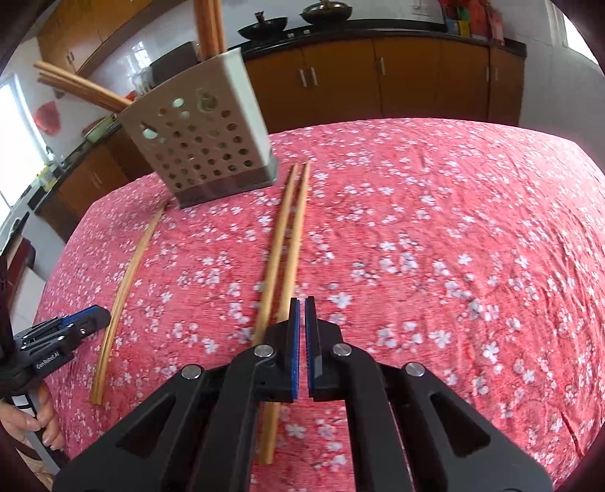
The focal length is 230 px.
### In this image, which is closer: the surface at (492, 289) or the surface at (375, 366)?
surface at (375, 366)

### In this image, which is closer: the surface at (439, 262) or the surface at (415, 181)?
surface at (439, 262)

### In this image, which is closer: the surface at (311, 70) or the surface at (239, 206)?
surface at (239, 206)

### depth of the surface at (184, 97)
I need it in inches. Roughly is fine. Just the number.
6

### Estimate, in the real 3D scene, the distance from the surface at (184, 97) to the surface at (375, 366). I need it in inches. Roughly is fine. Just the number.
9

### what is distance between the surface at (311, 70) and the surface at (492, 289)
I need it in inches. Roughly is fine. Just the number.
50

